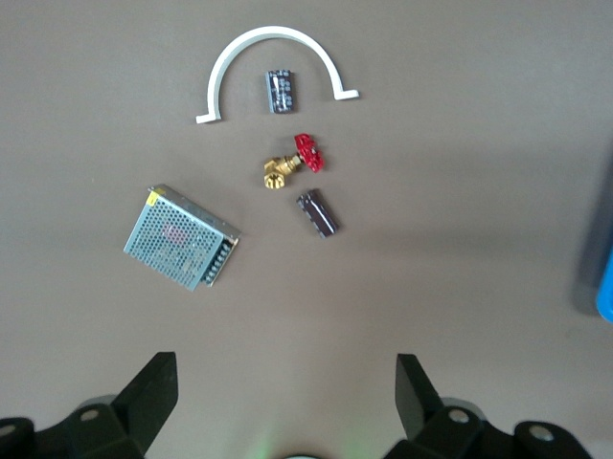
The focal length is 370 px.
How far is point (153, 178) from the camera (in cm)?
50.6
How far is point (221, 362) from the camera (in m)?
0.589
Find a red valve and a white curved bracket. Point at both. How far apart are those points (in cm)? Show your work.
Red valve: pixel (311, 158), depth ≈ 43.8 cm
White curved bracket: pixel (261, 33), depth ≈ 42.5 cm
Gap across the image ≈ 15.3 cm
Depth gap = 43.8 - 42.5 = 1.3 cm
Straight-line distance = √(gap across the image² + depth gap²) = √(15.3² + 1.3²) = 15.4 cm
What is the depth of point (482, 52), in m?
0.428
